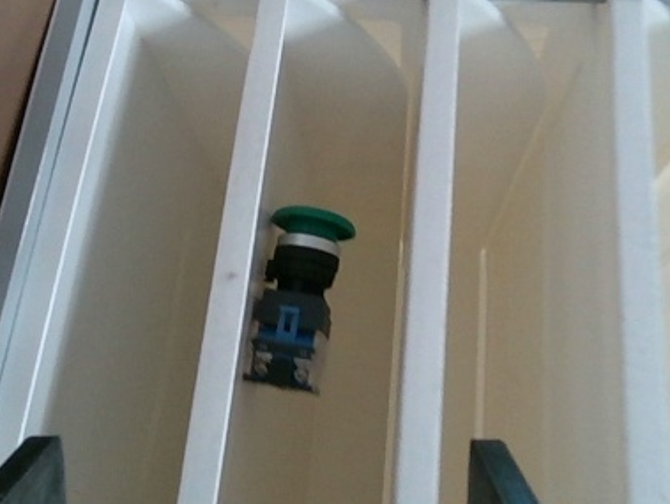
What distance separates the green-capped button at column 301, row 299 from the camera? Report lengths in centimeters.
Around 29.3 centimeters.

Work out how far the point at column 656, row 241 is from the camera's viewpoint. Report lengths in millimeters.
227 millimeters or so.

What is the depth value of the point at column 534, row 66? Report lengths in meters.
Its depth is about 0.304 meters.

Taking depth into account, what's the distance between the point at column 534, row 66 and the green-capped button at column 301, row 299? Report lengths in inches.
My estimate is 5.8 inches.

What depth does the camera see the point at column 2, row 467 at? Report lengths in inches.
Somewhere near 5.3 inches.

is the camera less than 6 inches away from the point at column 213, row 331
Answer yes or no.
no

